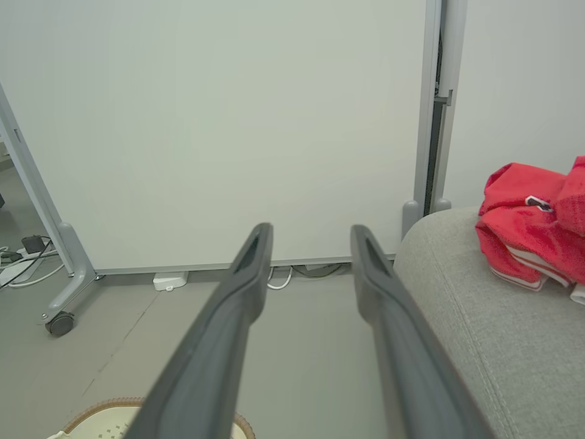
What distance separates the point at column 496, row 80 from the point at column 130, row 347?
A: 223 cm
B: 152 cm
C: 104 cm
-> C
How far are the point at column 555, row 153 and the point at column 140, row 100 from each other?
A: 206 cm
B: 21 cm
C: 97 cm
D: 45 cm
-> C
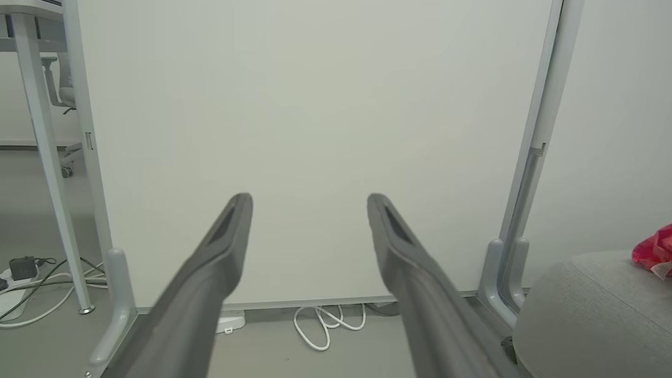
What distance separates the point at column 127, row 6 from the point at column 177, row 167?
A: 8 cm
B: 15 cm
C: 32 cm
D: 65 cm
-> C
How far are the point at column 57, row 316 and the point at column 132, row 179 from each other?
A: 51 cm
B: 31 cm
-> A
